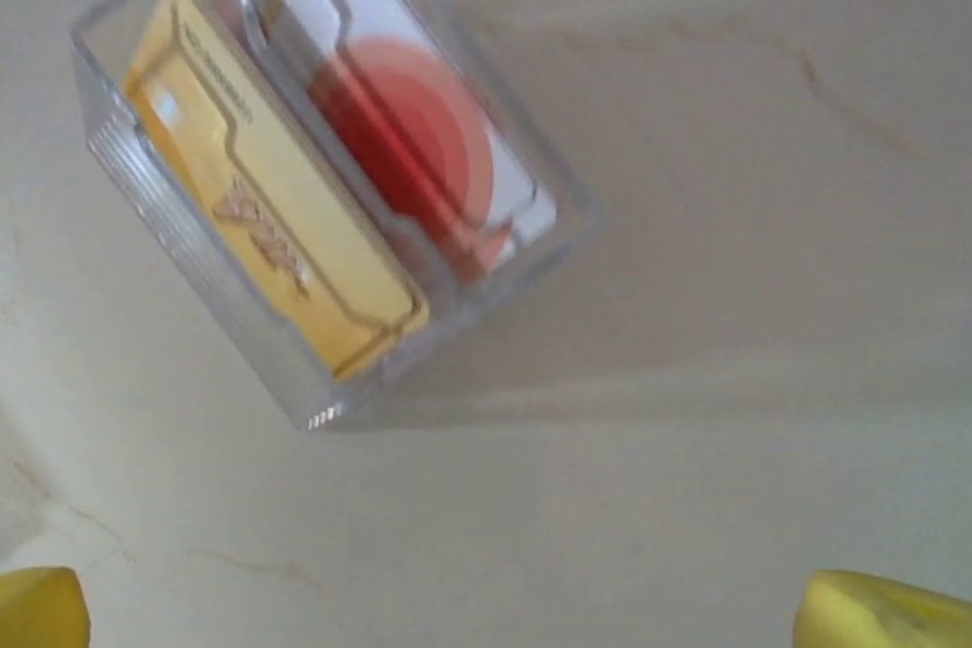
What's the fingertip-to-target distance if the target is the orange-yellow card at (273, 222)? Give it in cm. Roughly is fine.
10

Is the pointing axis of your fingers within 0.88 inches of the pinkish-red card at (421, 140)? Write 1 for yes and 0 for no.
0

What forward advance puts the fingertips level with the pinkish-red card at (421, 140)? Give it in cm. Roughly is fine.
8

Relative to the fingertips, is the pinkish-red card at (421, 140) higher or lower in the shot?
higher

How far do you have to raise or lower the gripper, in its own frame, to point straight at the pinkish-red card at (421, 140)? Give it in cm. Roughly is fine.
4 up

